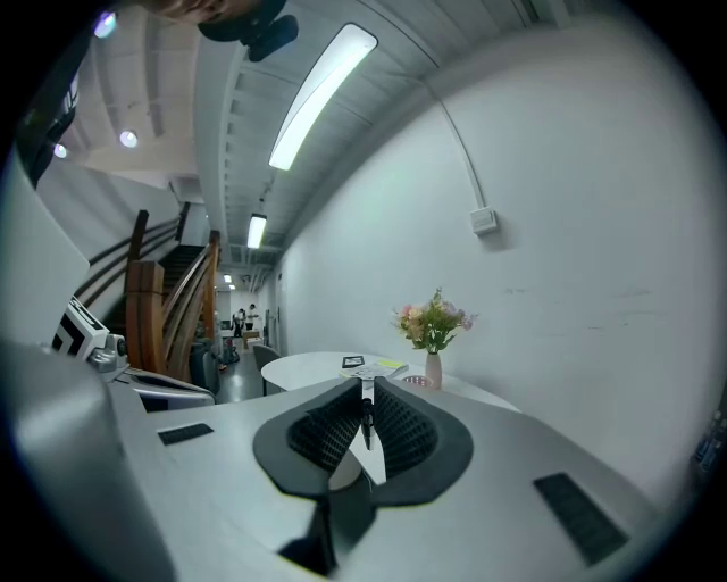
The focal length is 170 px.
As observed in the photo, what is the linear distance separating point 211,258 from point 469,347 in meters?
3.648

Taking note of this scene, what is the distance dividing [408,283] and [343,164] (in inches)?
57.65

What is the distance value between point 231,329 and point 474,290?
223.43 inches

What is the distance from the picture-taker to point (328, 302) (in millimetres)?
1611

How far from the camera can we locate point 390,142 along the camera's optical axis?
0.977 metres

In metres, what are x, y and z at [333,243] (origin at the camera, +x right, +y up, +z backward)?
(-0.309, 0.459, -1.577)

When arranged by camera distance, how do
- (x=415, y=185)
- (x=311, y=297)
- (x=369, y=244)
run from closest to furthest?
1. (x=415, y=185)
2. (x=369, y=244)
3. (x=311, y=297)

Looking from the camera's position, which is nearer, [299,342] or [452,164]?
[452,164]

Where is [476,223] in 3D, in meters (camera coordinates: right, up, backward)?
(0.413, 0.258, -0.555)

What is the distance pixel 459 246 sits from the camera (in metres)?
0.654

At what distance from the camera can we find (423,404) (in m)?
0.066

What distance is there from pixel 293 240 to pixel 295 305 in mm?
1157

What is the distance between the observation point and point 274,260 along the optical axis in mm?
4382

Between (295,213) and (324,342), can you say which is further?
(295,213)

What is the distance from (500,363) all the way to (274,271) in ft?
16.183

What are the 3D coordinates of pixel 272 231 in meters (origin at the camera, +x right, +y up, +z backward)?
(-1.915, 1.246, -3.147)

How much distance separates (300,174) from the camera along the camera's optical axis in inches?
69.96

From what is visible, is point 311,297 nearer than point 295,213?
Yes

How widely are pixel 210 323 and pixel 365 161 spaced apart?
3282 millimetres

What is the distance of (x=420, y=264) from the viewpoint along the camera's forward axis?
810 mm

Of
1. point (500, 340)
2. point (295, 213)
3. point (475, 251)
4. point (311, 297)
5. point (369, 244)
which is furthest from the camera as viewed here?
point (295, 213)

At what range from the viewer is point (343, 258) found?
1.411 m

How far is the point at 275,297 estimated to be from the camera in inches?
162.94
